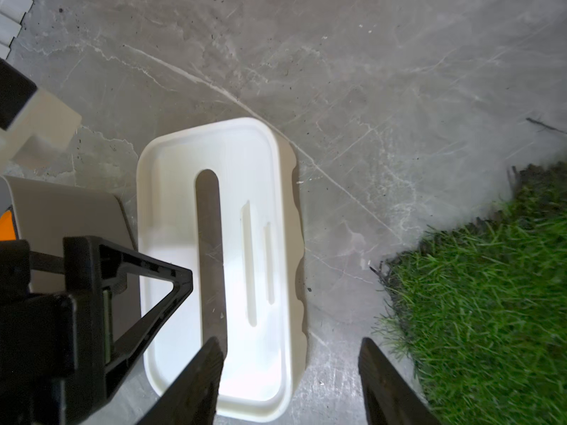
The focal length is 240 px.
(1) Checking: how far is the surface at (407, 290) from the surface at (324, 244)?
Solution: Roughly 0.065 metres.
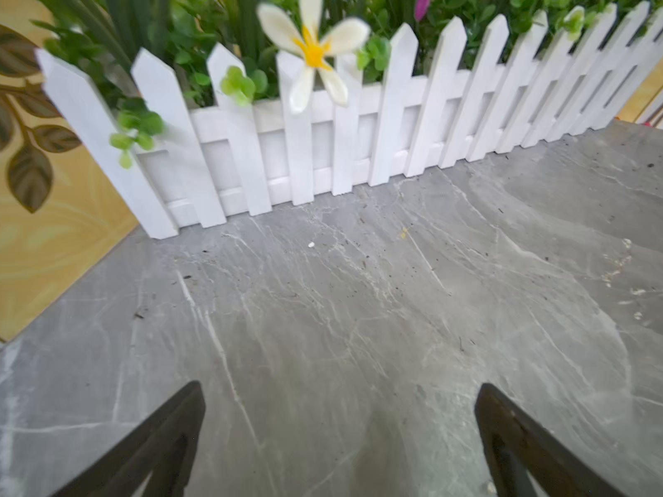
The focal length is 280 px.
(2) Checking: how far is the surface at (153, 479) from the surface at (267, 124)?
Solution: Roughly 0.172 metres.
